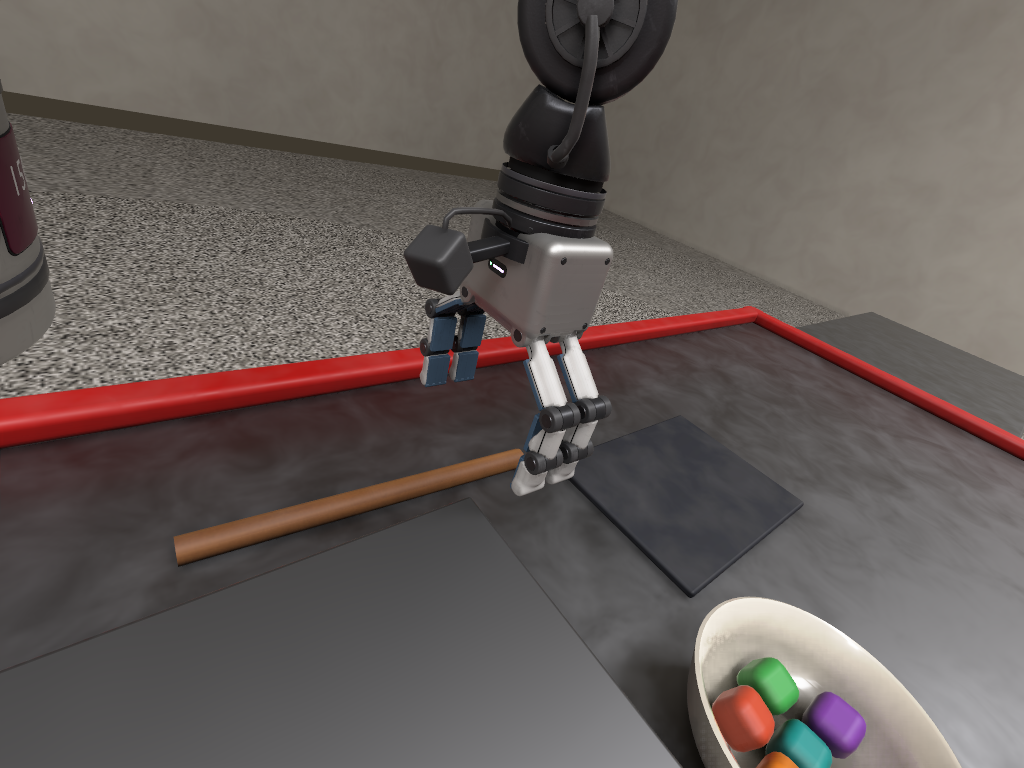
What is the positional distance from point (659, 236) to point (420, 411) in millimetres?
6881

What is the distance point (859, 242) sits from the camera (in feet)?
16.819

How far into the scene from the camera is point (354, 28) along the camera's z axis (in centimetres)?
594.6

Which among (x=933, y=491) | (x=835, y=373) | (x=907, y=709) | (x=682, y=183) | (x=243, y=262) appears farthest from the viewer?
(x=682, y=183)

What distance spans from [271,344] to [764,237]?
5817 millimetres

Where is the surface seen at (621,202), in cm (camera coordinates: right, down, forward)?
(167.2, -277.1, 730.7)

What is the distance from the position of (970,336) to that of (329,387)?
20.238 ft

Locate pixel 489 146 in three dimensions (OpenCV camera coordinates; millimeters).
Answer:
(-374, -3950, 7960)

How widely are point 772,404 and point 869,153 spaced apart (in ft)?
19.355

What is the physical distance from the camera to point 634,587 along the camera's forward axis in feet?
1.176

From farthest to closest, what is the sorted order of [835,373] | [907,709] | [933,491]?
[835,373]
[933,491]
[907,709]

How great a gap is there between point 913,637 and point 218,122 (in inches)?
285.74

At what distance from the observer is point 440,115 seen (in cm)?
718.4

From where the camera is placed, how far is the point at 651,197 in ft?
22.671

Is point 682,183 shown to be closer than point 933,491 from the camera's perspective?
No

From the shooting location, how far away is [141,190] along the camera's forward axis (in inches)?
126.94

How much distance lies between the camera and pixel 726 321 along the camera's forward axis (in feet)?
3.076

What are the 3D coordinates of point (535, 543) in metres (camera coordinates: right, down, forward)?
(0.018, 0.123, 0.371)

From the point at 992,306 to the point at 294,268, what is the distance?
5.951 metres

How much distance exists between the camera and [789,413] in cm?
68.9

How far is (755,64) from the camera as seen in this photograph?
5619 mm

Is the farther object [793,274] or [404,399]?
[793,274]

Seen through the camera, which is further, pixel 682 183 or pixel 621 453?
pixel 682 183
